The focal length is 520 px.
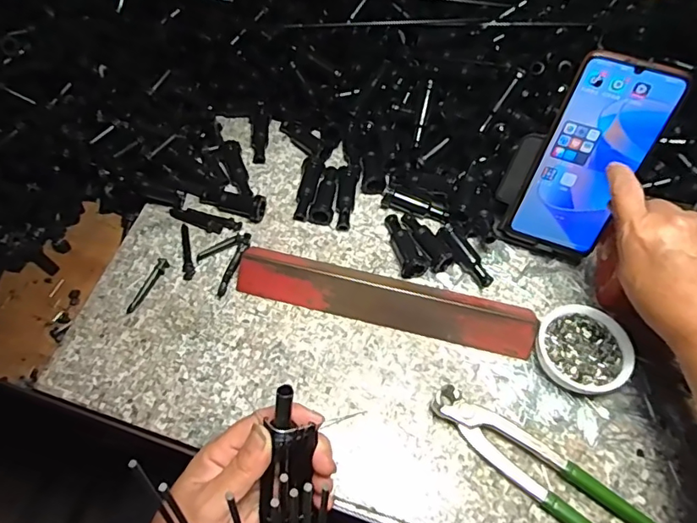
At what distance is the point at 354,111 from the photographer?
56.2cm

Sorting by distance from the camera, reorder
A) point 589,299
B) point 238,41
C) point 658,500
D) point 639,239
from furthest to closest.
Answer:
point 238,41 > point 589,299 > point 658,500 > point 639,239

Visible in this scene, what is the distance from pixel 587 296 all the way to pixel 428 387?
0.578ft

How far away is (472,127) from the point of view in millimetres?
516

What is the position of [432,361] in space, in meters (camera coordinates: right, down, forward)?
(0.071, 0.085, 0.447)

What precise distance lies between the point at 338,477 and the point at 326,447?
0.092 meters

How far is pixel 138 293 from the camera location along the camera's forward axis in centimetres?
46.1

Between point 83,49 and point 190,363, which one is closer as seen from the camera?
point 190,363

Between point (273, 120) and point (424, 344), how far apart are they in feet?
0.978

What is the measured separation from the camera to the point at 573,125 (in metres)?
0.434

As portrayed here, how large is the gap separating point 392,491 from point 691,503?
22.0 centimetres

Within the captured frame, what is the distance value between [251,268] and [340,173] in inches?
5.57

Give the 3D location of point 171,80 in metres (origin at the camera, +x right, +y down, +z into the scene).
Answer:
(-0.191, -0.194, 0.540)

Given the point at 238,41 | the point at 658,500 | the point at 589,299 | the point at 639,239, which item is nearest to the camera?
the point at 639,239

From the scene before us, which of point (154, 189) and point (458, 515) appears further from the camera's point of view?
point (154, 189)

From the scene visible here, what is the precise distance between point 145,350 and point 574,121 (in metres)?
0.404

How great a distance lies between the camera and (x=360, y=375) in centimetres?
43.7

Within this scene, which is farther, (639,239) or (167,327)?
(167,327)

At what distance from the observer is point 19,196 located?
510 mm

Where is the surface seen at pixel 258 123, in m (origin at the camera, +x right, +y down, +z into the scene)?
(-0.099, -0.150, 0.558)

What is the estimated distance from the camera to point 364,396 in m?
0.427

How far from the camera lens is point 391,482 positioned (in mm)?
397

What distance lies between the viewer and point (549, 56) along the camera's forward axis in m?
0.518
